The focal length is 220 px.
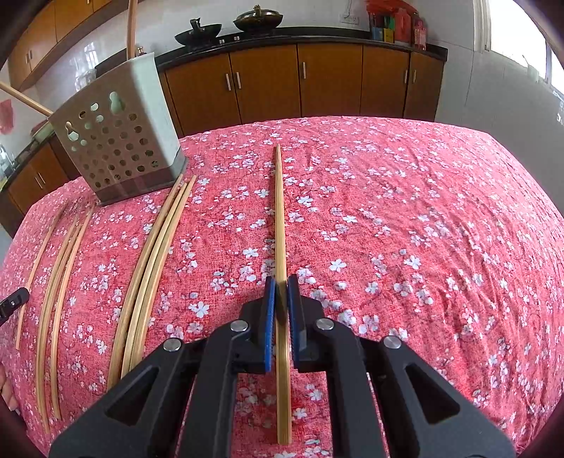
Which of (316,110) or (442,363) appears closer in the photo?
(442,363)

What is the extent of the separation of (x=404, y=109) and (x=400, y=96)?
0.120 m

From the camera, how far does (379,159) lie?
0.714 feet

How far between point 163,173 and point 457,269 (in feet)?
0.926

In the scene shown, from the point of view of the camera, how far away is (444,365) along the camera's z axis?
0.269 feet

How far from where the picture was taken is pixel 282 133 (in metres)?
0.267

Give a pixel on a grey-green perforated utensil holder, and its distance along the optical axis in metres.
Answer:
[119,140], 0.158 metres

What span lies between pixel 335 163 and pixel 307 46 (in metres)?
1.184

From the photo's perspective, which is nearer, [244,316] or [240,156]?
[244,316]

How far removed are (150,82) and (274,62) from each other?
114.7 centimetres

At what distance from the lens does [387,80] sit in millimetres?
1079

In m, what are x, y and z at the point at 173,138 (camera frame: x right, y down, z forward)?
(-0.119, -0.099, 0.203)

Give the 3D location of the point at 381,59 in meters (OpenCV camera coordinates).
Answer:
(0.634, -1.084, 0.959)

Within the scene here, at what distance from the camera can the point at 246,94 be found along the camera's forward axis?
3.572ft

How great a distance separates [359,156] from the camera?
222 mm

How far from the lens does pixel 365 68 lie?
3.336ft

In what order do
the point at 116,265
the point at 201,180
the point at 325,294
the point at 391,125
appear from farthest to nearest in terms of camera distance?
1. the point at 391,125
2. the point at 201,180
3. the point at 116,265
4. the point at 325,294

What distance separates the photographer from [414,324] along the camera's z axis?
0.104 metres
